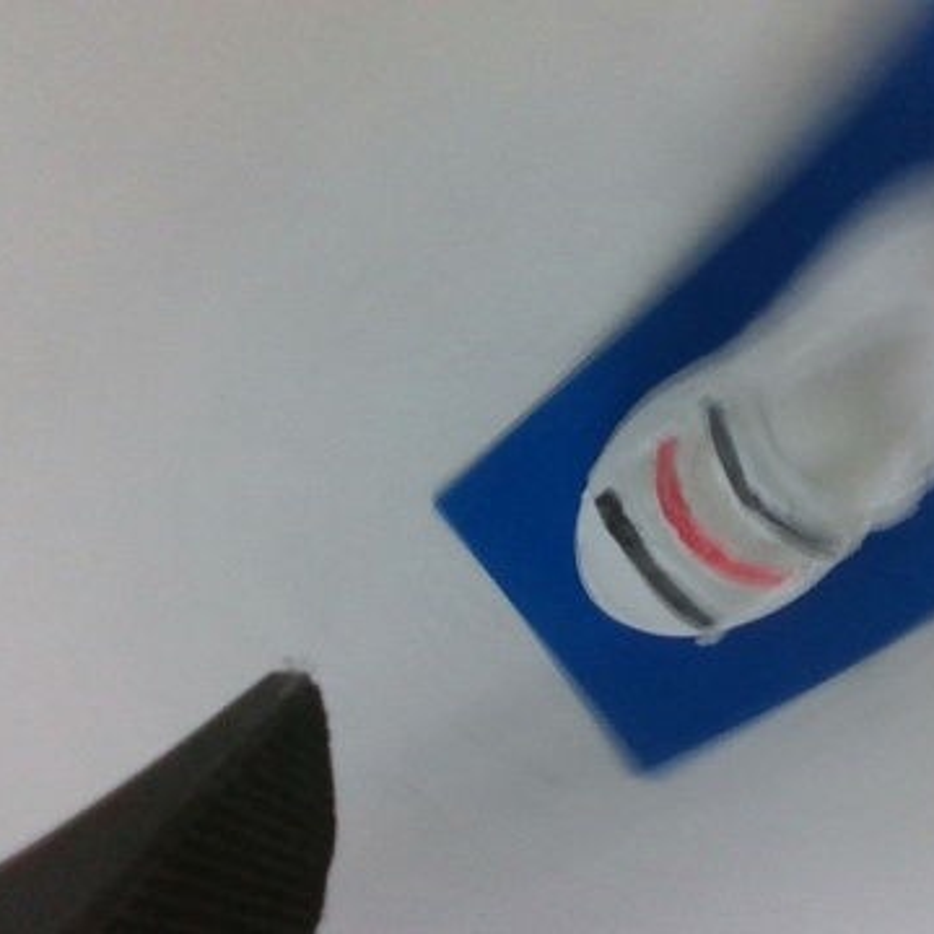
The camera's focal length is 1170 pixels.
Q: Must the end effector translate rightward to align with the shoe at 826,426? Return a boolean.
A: True
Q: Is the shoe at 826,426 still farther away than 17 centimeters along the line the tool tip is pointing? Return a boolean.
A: False
